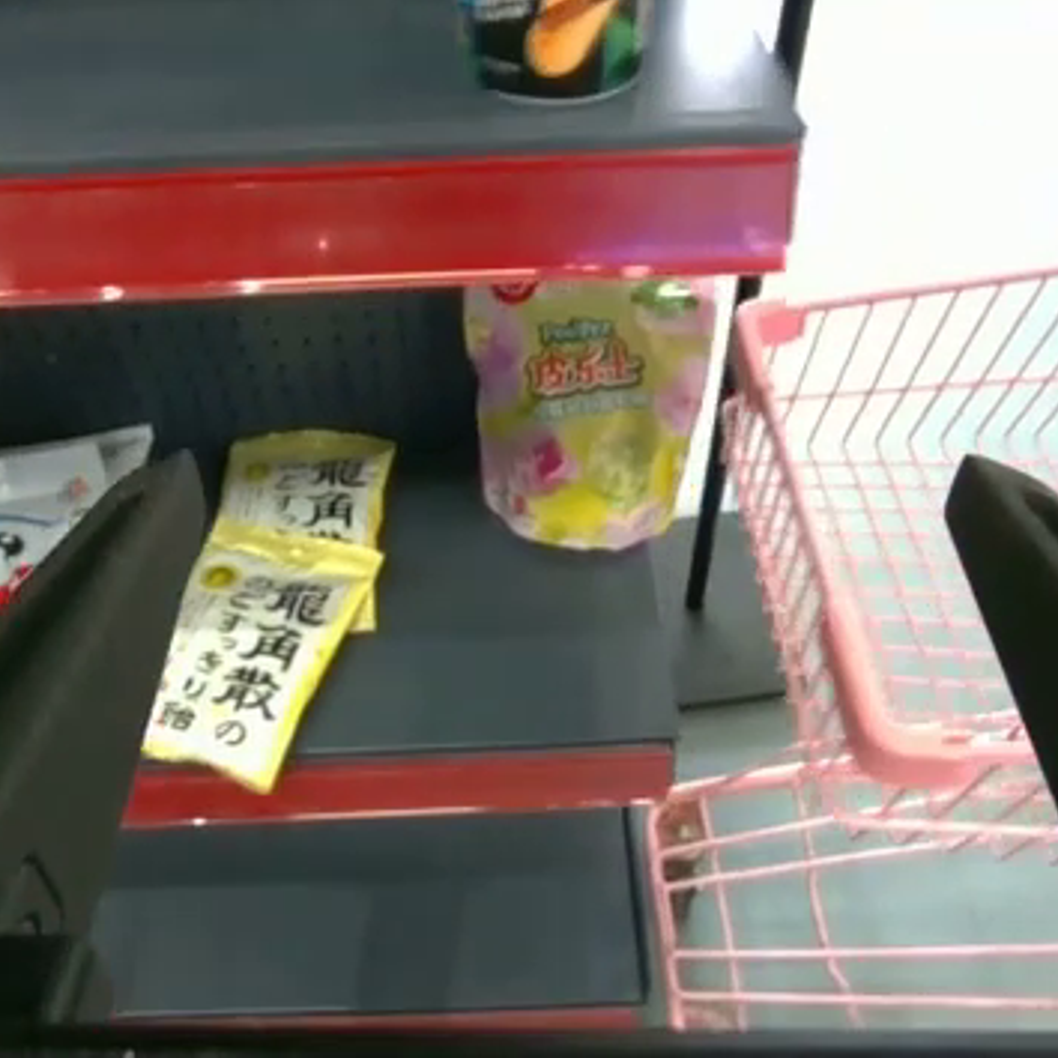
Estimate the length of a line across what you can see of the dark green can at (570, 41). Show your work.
True size ≈ 5.6 cm
Edges: (470, 41), (644, 41)
Size in pixels = 644 - 470 = 174 px
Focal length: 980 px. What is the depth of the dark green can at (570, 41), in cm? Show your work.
Depth = focal length * true size / size in pixels = 980 * 5.6 / 174 = 31.5 cm
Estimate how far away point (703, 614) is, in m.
1.28
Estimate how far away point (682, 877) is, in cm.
103.1
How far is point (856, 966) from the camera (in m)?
1.01
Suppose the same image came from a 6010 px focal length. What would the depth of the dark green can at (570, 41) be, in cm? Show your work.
Depth = focal length * true size / size in pixels = 6010 * 5.6 / 174 = 193.4 cm
